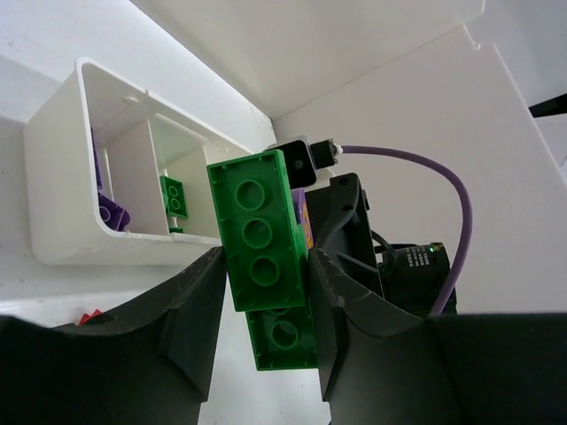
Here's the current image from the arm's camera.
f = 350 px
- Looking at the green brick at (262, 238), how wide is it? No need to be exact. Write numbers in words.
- Thirty-three millimetres
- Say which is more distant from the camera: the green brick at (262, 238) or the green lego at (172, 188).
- The green lego
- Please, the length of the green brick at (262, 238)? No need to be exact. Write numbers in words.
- Sixty-three millimetres
